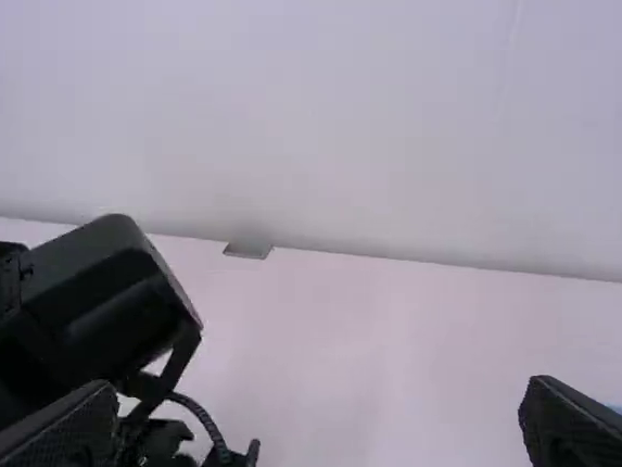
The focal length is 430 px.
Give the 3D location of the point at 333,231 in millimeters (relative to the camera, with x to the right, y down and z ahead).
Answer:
(32, -2, 589)

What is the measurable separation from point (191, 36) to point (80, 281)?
1.362 feet

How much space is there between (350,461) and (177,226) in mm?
448

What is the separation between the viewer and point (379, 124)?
19.49 inches

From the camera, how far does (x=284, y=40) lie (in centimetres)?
47.4

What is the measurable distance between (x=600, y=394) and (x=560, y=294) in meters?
0.137

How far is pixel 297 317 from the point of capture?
48.0 cm

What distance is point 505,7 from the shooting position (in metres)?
0.405

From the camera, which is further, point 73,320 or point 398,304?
point 398,304

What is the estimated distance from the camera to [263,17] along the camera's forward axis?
468 millimetres

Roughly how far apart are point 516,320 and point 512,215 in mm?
131

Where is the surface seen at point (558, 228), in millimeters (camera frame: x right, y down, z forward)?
(296, -6, 500)

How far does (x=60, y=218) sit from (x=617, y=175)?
2.651 feet

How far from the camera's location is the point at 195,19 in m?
0.488

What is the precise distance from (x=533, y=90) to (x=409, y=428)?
35.4 centimetres

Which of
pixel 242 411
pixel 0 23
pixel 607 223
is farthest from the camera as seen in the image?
pixel 0 23

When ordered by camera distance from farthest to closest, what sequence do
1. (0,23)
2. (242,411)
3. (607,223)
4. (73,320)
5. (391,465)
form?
(0,23)
(607,223)
(242,411)
(391,465)
(73,320)

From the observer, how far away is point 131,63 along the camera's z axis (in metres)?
0.539

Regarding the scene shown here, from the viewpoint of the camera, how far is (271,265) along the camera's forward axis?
56.5cm

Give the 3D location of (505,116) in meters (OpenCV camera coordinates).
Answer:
(0.208, -0.125, 0.454)

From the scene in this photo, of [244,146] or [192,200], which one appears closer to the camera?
[244,146]

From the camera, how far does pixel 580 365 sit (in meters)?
0.397

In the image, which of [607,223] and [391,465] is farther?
[607,223]
